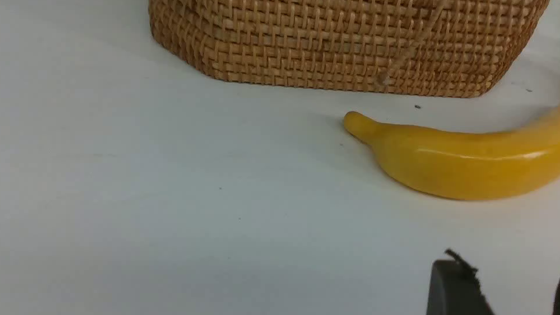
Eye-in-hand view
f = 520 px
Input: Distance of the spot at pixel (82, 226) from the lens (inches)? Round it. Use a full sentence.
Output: Measured from the camera, the spot at pixel (82, 226) is 9 inches away.
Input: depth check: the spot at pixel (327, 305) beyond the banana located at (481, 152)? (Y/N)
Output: N
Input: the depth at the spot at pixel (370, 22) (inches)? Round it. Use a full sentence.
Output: The spot at pixel (370, 22) appears at a camera distance of 12 inches.
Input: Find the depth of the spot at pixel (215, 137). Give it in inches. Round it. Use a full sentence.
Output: In this image, the depth of the spot at pixel (215, 137) is roughly 11 inches.
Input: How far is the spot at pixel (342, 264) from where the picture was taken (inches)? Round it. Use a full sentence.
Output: The camera is separated from the spot at pixel (342, 264) by 10 inches.
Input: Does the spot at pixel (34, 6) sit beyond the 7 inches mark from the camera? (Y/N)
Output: Y
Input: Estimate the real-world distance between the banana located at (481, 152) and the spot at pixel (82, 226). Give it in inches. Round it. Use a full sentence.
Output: The straight-line distance between the banana located at (481, 152) and the spot at pixel (82, 226) is 8 inches.
